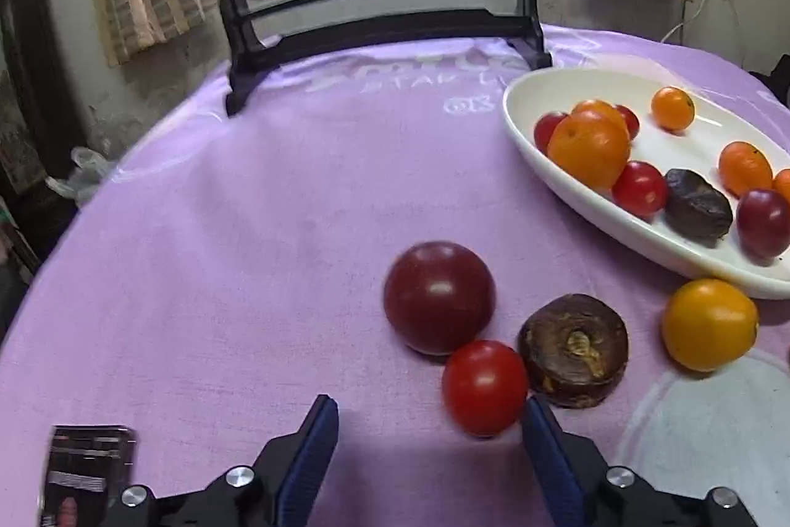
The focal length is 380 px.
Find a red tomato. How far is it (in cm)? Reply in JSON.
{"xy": [483, 380], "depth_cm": 11.3}
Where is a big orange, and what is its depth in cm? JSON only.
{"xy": [587, 145], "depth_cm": 15.2}
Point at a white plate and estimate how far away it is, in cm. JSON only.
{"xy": [627, 81], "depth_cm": 25.6}
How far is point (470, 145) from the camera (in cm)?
23.5
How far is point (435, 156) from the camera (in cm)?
23.0
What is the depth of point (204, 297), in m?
0.172
